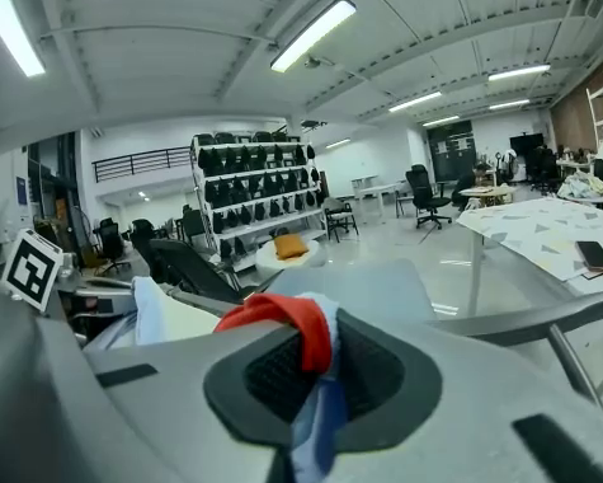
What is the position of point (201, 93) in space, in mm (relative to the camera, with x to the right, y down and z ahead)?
(-1723, -2314, 2417)

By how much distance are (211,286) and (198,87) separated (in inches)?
122.04

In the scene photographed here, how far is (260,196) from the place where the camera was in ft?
9.57

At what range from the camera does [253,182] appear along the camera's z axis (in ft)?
9.02

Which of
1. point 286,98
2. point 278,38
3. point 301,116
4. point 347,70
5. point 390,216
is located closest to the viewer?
point 278,38

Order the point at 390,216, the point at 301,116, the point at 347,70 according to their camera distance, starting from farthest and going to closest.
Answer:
the point at 390,216 → the point at 301,116 → the point at 347,70

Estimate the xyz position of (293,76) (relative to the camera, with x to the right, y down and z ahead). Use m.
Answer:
(-0.202, -2.645, 2.443)

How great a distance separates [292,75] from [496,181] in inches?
201.41

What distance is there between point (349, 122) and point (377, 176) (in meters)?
1.52

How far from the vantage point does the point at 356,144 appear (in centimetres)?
420.7

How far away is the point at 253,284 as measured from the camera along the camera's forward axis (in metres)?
2.54

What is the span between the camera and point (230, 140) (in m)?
2.57

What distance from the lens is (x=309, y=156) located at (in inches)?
129.85

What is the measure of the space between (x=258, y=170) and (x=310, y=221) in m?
1.72

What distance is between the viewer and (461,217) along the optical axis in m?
0.78

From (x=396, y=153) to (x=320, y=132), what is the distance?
79.97 inches

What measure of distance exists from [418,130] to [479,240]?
4.48 metres

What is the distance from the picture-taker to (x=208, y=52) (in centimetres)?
155.9

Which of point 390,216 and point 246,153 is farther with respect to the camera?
point 390,216

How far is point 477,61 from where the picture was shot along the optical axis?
1.62m

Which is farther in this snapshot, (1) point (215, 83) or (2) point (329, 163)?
(2) point (329, 163)

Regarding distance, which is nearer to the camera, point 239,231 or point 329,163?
point 239,231

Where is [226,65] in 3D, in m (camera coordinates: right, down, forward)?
(-1.112, -2.316, 1.897)
